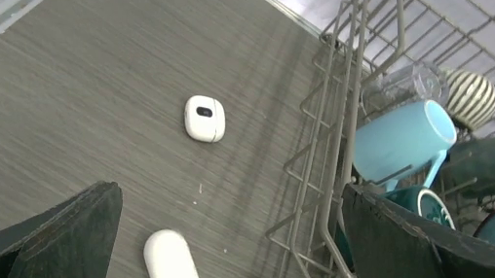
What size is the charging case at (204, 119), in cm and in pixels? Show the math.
True size ≈ 5.1 cm
Edges: (204, 96), (204, 141)
Apparent size = 141 − 96 = 45 px
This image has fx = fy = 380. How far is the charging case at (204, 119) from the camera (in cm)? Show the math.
Distance from the camera = focal length × true size ÷ apparent size = 380 × 5.1 ÷ 45 = 43.1 cm
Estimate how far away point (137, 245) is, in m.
0.33
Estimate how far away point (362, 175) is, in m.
0.47
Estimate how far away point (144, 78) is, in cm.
42.2
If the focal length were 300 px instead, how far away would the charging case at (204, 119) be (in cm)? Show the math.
Distance from the camera = focal length × true size ÷ apparent size = 300 × 5.1 ÷ 45 = 34.0 cm
